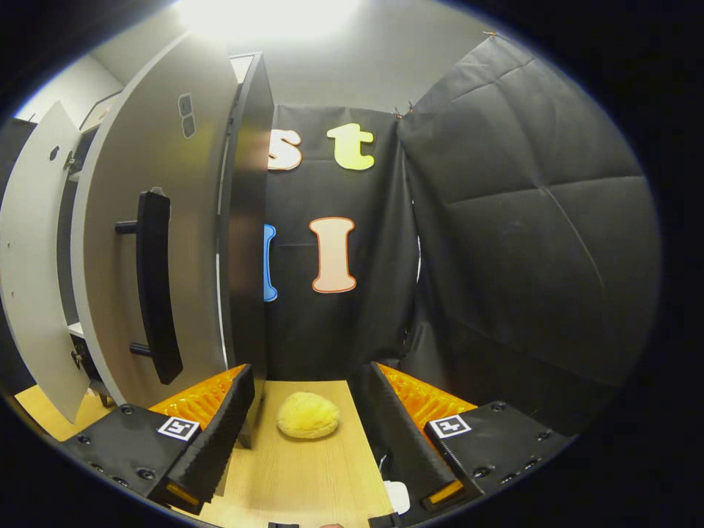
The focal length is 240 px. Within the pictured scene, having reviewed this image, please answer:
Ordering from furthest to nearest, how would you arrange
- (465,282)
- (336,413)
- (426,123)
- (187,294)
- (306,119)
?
1. (306,119)
2. (426,123)
3. (465,282)
4. (336,413)
5. (187,294)

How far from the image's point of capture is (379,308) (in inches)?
35.20

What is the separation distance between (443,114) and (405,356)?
1.012 m

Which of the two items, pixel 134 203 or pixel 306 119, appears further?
pixel 306 119

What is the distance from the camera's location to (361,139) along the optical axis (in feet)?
2.878

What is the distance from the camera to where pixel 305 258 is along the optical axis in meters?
0.839

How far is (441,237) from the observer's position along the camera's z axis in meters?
0.704

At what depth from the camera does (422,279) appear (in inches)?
33.00

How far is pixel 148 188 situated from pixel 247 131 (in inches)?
11.94

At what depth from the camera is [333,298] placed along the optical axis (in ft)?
2.857

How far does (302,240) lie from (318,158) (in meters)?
0.385

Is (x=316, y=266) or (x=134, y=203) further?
(x=316, y=266)

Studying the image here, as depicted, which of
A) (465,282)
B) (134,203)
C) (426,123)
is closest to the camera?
(134,203)

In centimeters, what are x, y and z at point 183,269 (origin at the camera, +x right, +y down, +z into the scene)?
(-17.3, 0.6, 19.8)

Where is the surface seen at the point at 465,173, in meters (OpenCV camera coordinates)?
(0.321, -0.276, 0.548)

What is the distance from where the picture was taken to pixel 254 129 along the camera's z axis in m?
0.384

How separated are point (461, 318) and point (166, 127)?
755mm

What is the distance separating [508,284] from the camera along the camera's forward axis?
0.446 metres

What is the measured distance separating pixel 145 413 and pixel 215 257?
28.6 cm

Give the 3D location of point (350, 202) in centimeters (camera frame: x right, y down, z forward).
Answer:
(0.1, -26.4, 86.8)

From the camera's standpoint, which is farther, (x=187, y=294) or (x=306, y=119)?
(x=306, y=119)

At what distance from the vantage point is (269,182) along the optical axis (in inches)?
31.11

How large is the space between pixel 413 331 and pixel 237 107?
94.3 cm
